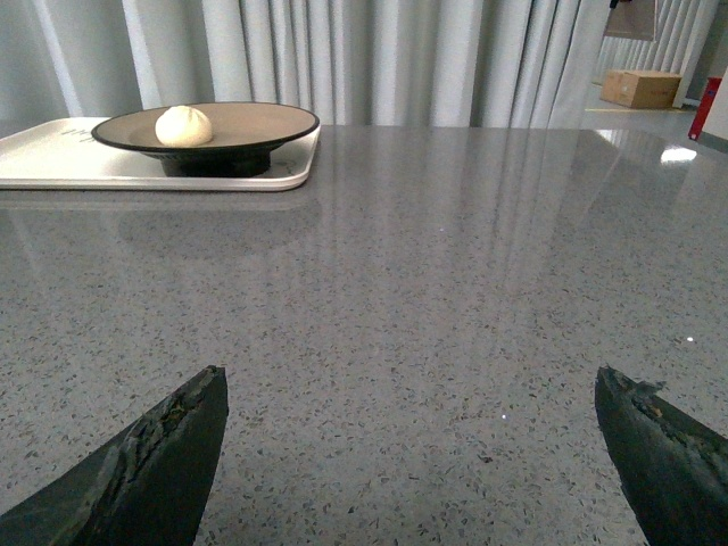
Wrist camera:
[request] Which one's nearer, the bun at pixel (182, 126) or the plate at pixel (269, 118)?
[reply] The bun.
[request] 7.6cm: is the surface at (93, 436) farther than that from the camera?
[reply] Yes.
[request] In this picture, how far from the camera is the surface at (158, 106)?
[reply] 68.3cm.
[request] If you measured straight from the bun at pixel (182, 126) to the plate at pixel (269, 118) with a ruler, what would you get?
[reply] 12.2cm.
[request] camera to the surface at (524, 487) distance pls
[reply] 17.1cm.
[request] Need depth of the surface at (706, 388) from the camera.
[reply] 21.9cm.
